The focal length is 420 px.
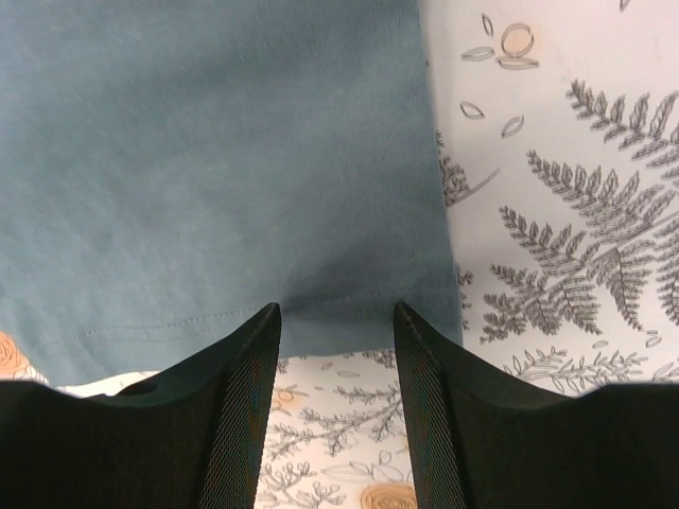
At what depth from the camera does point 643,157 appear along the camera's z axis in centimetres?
11.4

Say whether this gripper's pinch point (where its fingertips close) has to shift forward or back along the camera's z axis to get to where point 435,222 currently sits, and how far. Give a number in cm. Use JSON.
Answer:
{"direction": "back", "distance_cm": 1.8}

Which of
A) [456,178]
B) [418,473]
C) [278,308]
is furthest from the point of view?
[278,308]

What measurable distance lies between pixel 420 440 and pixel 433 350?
2.2 centimetres

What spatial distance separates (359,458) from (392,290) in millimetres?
103

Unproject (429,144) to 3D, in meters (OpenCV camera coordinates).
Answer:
(0.026, -0.033, 0.119)

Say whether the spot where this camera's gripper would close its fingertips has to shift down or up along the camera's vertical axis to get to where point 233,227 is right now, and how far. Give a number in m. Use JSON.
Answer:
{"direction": "up", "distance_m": 0.030}

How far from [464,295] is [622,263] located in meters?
0.050

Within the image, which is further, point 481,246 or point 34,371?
point 34,371

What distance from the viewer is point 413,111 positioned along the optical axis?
0.115 meters

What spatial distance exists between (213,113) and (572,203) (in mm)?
109

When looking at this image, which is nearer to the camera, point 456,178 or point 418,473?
point 418,473

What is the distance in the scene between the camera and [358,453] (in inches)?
7.85

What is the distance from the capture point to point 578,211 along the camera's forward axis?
0.407ft

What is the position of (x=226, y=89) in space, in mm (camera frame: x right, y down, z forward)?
(-32, -48, 118)

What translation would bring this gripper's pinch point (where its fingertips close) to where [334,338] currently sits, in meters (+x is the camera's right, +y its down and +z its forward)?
(-0.001, 0.012, 0.012)

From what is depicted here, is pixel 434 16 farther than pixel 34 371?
No

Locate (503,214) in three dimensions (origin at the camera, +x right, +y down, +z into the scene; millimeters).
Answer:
(50, -14, 128)

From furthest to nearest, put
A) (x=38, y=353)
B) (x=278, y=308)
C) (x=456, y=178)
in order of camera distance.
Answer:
(x=38, y=353) → (x=278, y=308) → (x=456, y=178)

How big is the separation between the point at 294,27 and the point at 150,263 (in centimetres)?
9.8

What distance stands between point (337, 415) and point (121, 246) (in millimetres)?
115

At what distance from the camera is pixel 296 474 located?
21.5 centimetres

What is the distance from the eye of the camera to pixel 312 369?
0.174 meters

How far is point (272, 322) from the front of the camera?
130 mm

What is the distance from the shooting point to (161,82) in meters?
0.119

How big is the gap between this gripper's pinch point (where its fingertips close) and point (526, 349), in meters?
0.072

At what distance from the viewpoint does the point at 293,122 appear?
0.120m
